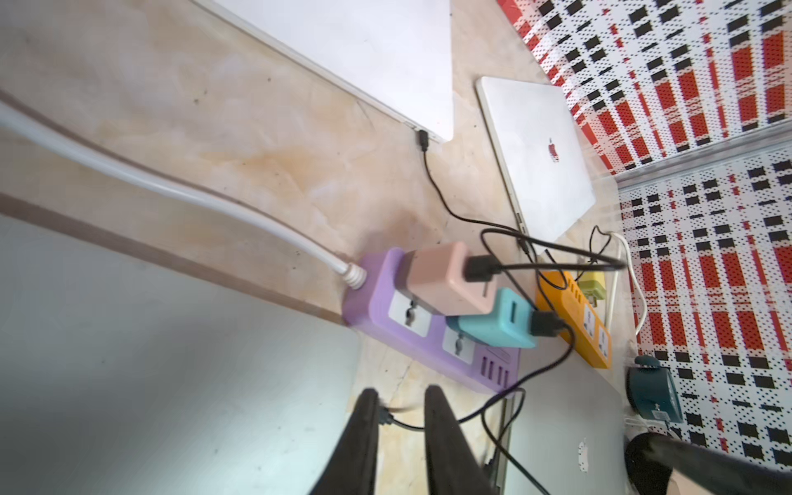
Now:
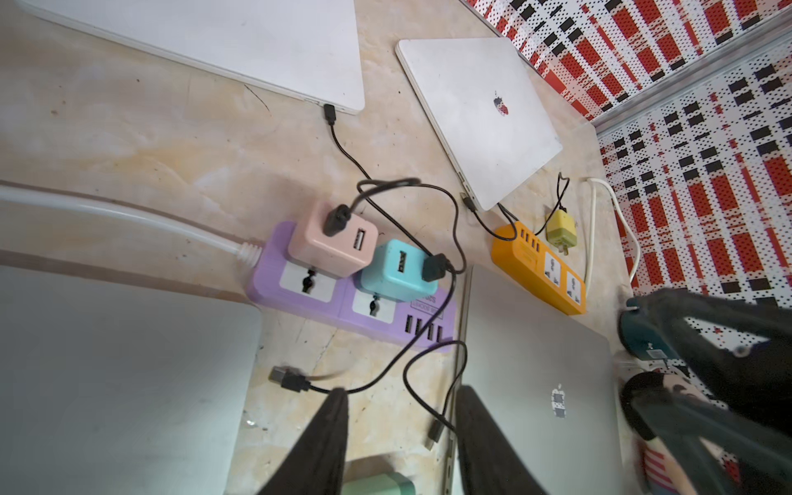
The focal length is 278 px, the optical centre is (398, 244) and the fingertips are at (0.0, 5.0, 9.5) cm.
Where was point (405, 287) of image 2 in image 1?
[511, 337]
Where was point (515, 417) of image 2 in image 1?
[548, 467]
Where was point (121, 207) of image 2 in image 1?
[250, 211]
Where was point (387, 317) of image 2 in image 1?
[468, 357]
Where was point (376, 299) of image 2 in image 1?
[460, 338]
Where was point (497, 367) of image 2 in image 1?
[539, 414]
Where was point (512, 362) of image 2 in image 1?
[551, 411]
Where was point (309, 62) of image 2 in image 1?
[413, 87]
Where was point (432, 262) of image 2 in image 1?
[540, 318]
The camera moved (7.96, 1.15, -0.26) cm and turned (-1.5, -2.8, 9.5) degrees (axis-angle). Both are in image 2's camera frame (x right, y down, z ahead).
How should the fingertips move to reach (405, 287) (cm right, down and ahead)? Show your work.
Match in image 1: (511, 337)
Lens distortion: small
Corrected for the turn = (511, 337) rotated by (1.5, 2.8, -9.5) degrees = (540, 310)
Parallax in x = 540 - 405 = 135 px
Pixels from centre = 540 - 398 = 142 px
Depth = (focal length * move right - pixels from centre * move ahead) / parallax = (278 * 7.96 - 142 * (-0.26)) / 135 = (2212.88 - (-36.92)) / 135 = 2249.8 / 135 = 16.7 cm
Right of the camera ≈ 0.4 cm
Down from the camera ≈ 2.4 cm
Offset = (right, down, depth) - fingertips = (0.4, 2.4, 16.7) - (0.0, 5.0, 9.5) = (0.4, -2.6, 7.2) cm
If I closed now, would that point be between the fingertips? no
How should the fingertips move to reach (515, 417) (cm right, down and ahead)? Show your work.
Match in image 1: (548, 467)
Lens distortion: small
Corrected for the turn = (548, 467) rotated by (1.5, 2.8, -9.5) degrees = (598, 433)
Parallax in x = 598 - 515 = 83 px
Pixels from centre = 598 - 398 = 200 px
Depth = (focal length * move right - pixels from centre * move ahead) / parallax = (278 * 7.96 - 200 * (-0.26)) / 83 = (2212.88 - (-52)) / 83 = 2264.88 / 83 = 27.3 cm
Right of the camera ≈ 11.4 cm
Down from the camera ≈ 15.9 cm
Offset = (right, down, depth) - fingertips = (11.4, 15.9, 27.3) - (0.0, 5.0, 9.5) = (11.4, 10.9, 17.8) cm
If I closed now, would that point be between the fingertips? no
